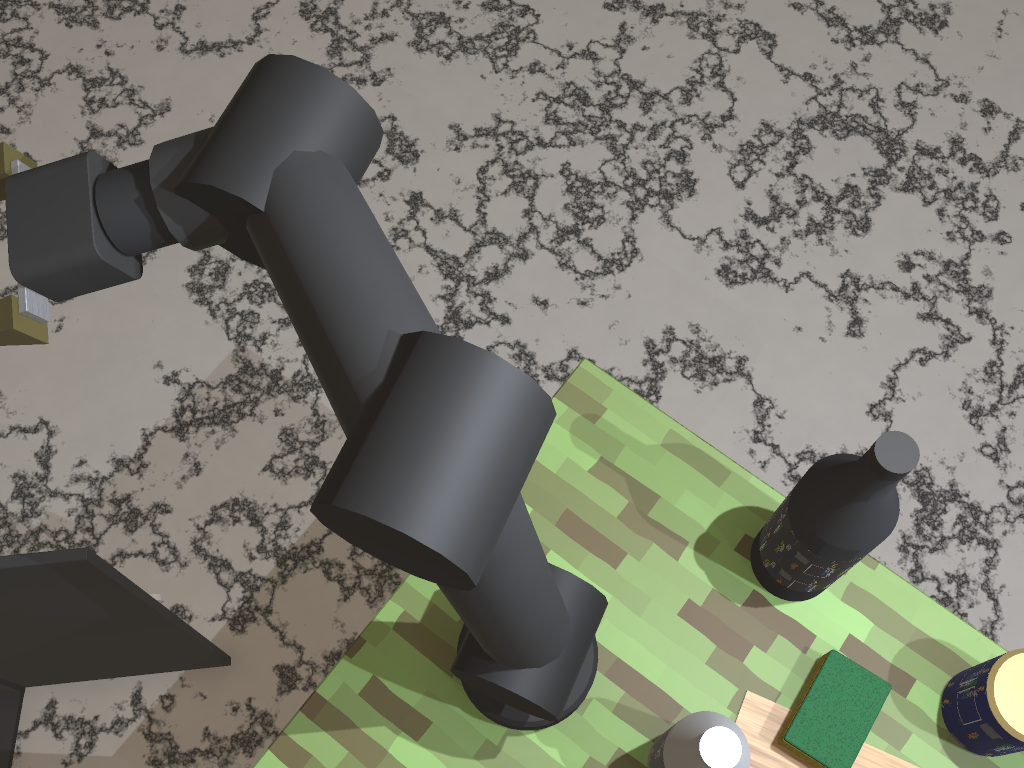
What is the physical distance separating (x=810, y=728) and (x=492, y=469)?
1.773 feet

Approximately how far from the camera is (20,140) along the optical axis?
232.0 centimetres

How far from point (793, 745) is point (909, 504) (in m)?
1.187

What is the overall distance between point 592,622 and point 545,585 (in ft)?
0.532

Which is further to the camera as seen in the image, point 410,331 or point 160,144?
point 160,144

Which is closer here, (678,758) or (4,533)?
(678,758)

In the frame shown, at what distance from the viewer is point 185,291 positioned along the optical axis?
7.216 feet

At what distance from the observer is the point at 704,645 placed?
3.383ft

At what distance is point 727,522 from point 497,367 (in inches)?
21.94

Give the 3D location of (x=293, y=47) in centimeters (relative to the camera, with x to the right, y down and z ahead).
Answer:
(-44.8, -69.0, 241.1)

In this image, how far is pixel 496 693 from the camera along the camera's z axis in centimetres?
90.9

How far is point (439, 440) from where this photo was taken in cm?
55.6

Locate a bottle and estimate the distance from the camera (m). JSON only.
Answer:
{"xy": [832, 518], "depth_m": 0.861}

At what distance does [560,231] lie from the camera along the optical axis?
2256 mm

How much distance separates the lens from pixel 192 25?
95.64 inches

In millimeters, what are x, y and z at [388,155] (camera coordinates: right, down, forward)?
(-243, -450, 2316)

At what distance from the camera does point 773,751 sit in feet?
3.269

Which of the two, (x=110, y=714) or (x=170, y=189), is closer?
(x=170, y=189)
